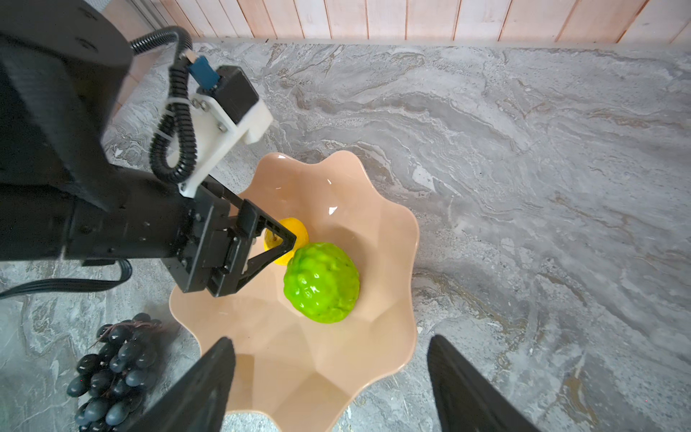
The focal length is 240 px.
- Please tell me the depth of the bumpy green ball as seen from the camera. In m, please.
= 0.213
- Tell me the width of the bumpy green ball in the real world. In m, please.
= 0.071
- distance camera the shiny peach wavy bowl
In m, please.
= 0.234
